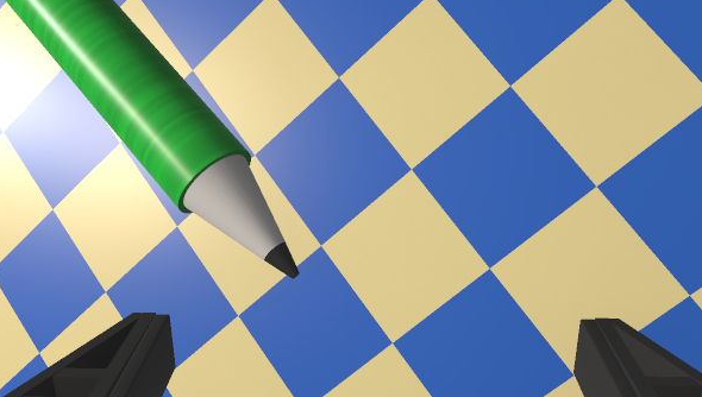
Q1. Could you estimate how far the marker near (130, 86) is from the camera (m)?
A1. 0.129 meters.

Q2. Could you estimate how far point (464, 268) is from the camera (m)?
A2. 0.124 meters.

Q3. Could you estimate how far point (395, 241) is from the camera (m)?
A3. 0.128 meters.

